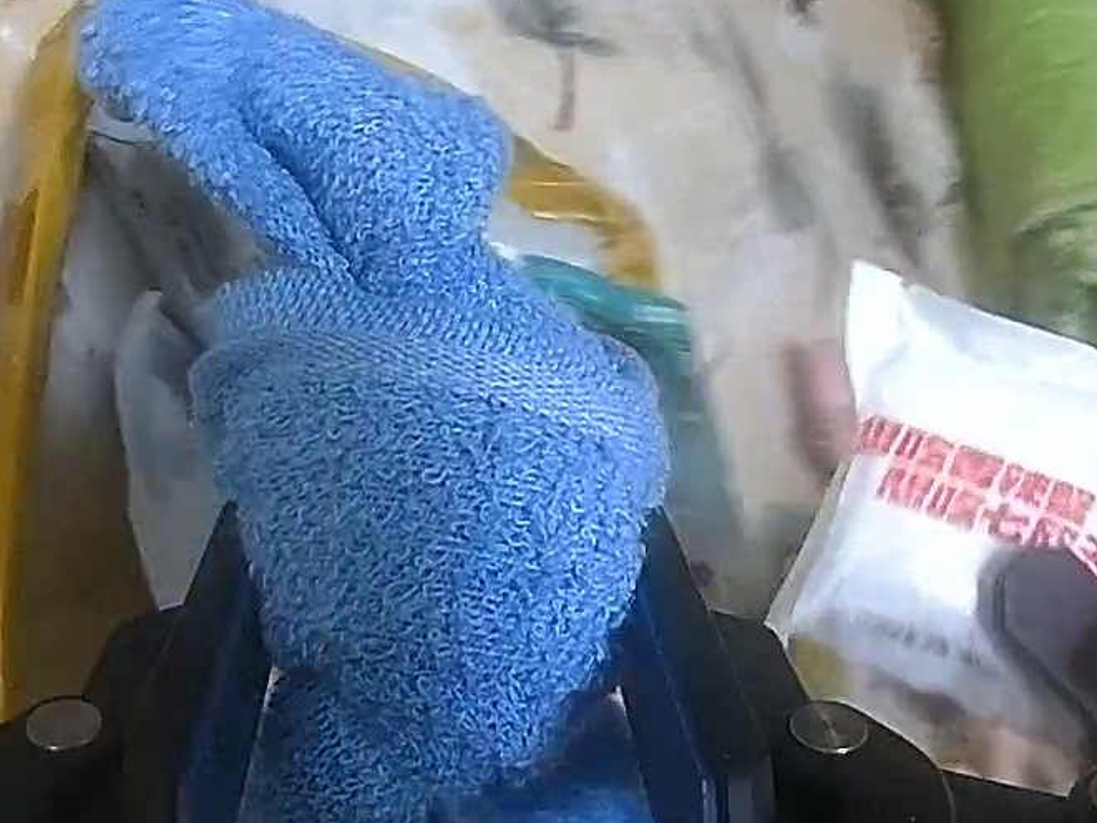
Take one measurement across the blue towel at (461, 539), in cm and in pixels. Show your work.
True size ≈ 4.3 cm
Edges: (258, 582), (660, 499)
Size in pixels = √((660 - 258)² + (582 - 499)²) = 410 px
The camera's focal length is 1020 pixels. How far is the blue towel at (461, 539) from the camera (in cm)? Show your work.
Depth = focal length × true size / size in pixels = 1020 × 4.3 / 410 = 10.7 cm
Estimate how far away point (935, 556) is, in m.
0.163
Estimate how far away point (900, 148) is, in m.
0.651
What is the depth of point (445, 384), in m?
0.102
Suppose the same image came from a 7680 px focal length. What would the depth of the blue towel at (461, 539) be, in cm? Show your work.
Depth = focal length × true size / size in pixels = 7680 × 4.3 / 410 = 80.5 cm
